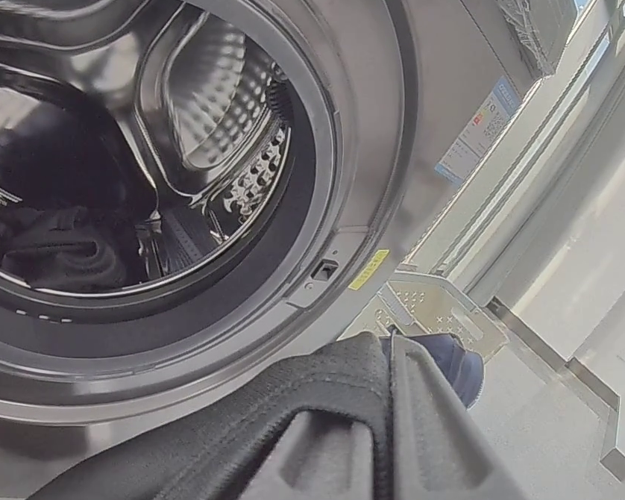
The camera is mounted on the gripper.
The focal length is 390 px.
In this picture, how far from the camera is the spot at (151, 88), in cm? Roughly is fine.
44cm
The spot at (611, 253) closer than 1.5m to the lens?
no
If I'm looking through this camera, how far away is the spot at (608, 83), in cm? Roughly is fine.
163cm
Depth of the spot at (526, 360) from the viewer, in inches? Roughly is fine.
78in
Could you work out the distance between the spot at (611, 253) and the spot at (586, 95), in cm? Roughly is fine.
94cm
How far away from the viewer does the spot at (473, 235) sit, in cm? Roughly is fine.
207cm
